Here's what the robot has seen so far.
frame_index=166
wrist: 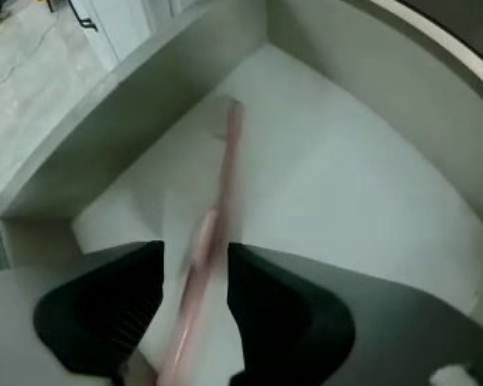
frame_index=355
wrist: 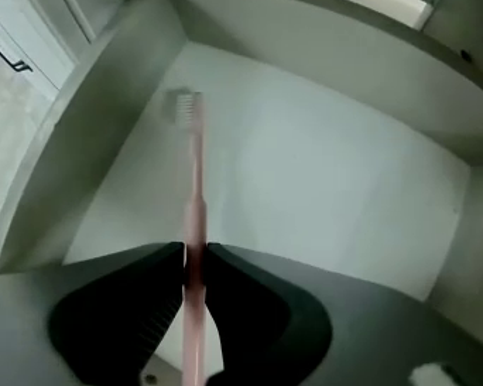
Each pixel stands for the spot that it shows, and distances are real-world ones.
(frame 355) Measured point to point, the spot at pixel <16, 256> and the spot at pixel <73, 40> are 138 millimetres apart.
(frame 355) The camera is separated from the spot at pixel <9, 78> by 710 millimetres.
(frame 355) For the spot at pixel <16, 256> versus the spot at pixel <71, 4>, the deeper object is the spot at pixel <16, 256>.
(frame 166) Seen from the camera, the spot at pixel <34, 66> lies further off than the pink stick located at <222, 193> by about 655 millimetres.
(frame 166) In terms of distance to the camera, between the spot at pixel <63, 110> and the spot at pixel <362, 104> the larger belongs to the spot at pixel <63, 110>.
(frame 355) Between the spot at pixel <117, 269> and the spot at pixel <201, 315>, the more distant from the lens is the spot at pixel <201, 315>.
